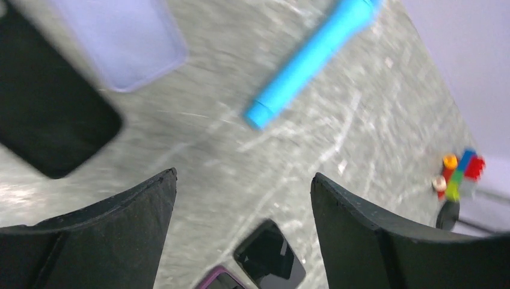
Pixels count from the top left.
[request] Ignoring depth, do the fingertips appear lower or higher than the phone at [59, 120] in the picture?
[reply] In the picture, the fingertips appear lower than the phone at [59, 120].
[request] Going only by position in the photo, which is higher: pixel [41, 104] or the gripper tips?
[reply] Pixel [41, 104] is higher in the photo.
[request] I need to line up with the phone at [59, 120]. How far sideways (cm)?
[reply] For the fingers to line up with the phone at [59, 120], the hand should shift 15.1 centimetres left.
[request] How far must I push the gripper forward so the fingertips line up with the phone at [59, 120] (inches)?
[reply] Projected onto the approach axis, the distance from the fingertips to the phone at [59, 120] comes to 2.5 inches.
